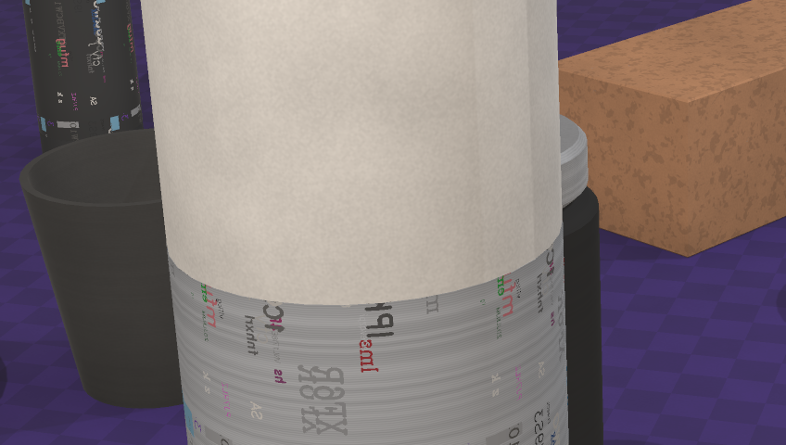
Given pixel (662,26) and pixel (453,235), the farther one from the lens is pixel (662,26).
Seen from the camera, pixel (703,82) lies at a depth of 0.79 meters.
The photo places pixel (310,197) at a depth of 0.37 meters.
